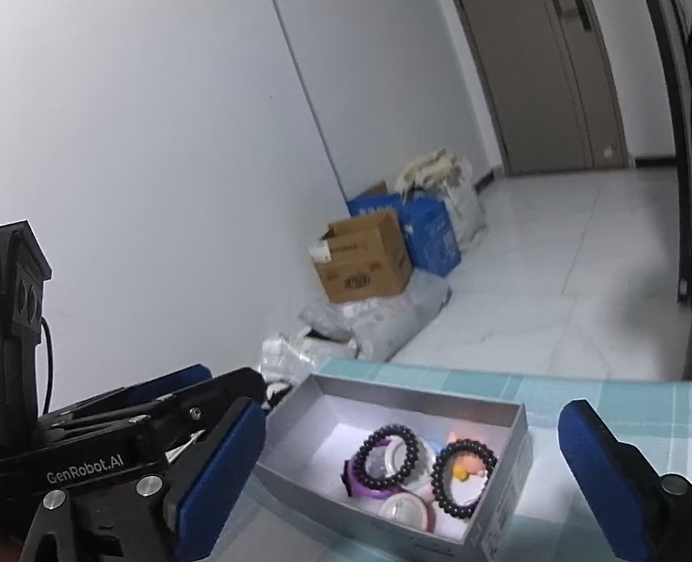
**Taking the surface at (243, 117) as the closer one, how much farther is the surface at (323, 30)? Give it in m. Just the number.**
0.21

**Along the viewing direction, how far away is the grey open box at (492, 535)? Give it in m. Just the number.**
0.16

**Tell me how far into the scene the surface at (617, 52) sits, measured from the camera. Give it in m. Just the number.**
1.47

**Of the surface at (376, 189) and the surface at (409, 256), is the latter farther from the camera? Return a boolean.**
false

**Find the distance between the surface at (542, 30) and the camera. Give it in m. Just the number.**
1.70

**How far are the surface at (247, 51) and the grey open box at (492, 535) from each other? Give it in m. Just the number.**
1.35

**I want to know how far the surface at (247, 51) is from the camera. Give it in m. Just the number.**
1.09

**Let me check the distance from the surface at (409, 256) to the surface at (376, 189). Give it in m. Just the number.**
0.37

